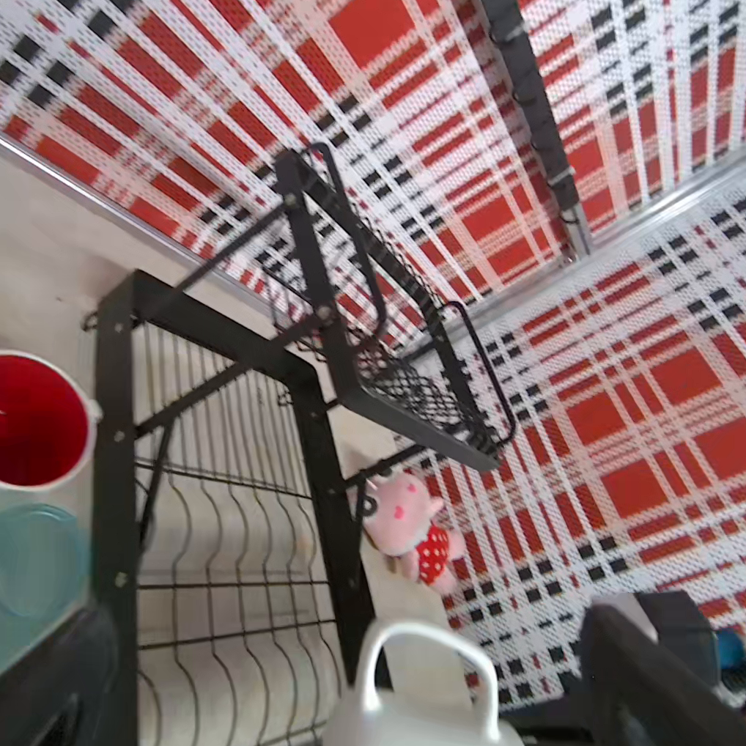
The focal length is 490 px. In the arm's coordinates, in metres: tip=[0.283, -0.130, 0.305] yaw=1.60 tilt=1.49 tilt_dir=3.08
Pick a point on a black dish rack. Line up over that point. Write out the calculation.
Black dish rack: pixel (229, 607)
Going straight down, the gripper lands: left of the picture
Gap right in the picture ≈ 0.184 m
Gap up in the picture ≈ 0.187 m
Picture right, in the arm's axes = (cos(yaw), sin(yaw)) = (cos(1.60), sin(1.60)) = (-0.029, 1.000)
Picture up, in the arm's axes = (-sin(yaw), cos(yaw)) = (-1.000, -0.029)
Move = gap right · picture right + gap up · picture up = 0.184 · (-0.029, 1.000) + 0.187 · (-1.000, -0.029) = (-0.192, 0.179) m
New position = tip + move = (0.283, -0.130) + (-0.192, 0.179) = (0.091, 0.049) m
Length of the move = √((-0.192)² + 0.179²) = 0.262 m
Lined up before moving (within 0.02 m)? 0.262 ≥ 0.02, so no
